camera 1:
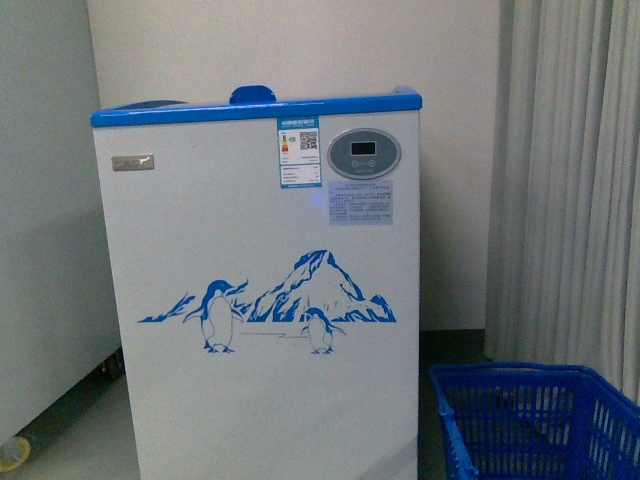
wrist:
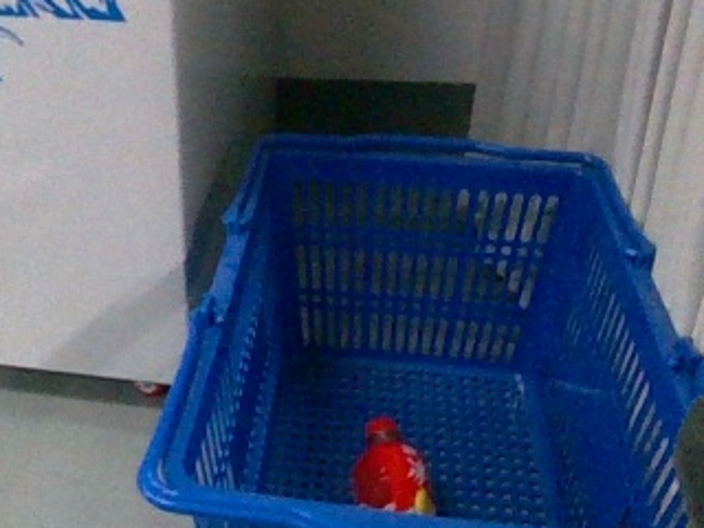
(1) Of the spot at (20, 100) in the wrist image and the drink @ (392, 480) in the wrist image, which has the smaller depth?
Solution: The spot at (20, 100) in the wrist image.
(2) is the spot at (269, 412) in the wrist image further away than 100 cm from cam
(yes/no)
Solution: No.
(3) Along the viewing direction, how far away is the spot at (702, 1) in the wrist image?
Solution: Approximately 57.2 cm.
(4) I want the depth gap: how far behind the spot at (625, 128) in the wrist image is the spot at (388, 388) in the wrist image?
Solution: Approximately 15.0 cm.
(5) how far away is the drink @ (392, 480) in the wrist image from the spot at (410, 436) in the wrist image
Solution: Approximately 9.6 cm.
